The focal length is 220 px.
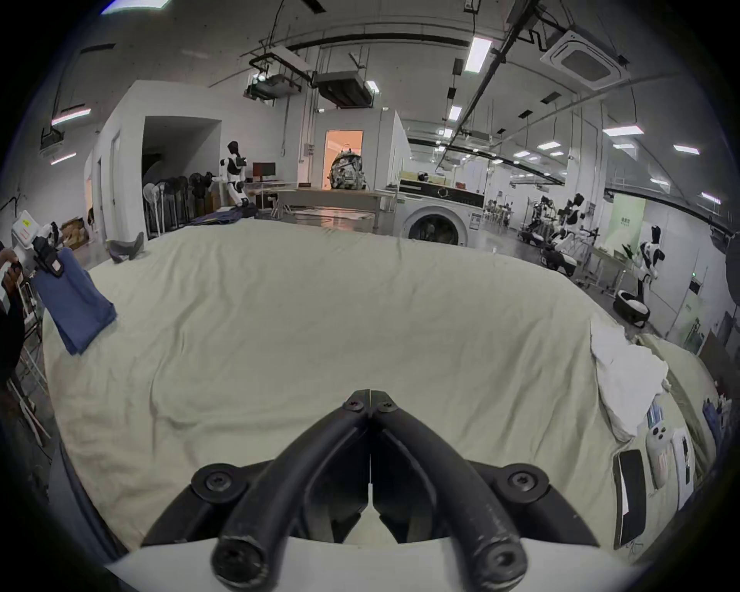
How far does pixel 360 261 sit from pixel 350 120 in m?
6.584

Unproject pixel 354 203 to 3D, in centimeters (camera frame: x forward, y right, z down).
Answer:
(133.7, -9.8, -59.9)

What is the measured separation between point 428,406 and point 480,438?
0.248 ft

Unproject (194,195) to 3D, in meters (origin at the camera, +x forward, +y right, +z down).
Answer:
(3.304, -3.696, -2.122)

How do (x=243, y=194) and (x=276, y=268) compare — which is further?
(x=243, y=194)

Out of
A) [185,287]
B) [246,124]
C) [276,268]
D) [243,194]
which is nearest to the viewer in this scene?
[185,287]

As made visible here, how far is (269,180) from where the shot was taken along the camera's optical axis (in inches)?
191.28

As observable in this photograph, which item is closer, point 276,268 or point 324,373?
point 324,373

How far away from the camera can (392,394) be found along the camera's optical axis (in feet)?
0.811

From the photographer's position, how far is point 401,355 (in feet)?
1.001

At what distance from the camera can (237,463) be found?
0.472 ft

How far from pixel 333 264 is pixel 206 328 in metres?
0.350

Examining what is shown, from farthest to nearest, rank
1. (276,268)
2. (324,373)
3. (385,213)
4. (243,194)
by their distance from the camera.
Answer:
(243,194)
(385,213)
(276,268)
(324,373)

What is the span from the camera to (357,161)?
50.61 inches

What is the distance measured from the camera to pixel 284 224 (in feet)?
3.249

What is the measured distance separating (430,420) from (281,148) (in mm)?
6813

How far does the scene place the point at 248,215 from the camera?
3269mm

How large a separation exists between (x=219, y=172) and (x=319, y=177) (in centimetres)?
358.0

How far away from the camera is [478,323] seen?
38.9 cm

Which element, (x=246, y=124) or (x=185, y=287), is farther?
(x=246, y=124)

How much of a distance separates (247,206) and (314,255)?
358.9 centimetres

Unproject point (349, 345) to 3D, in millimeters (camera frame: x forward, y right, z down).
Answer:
(316, -30, 73)

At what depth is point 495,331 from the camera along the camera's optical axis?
1.211ft
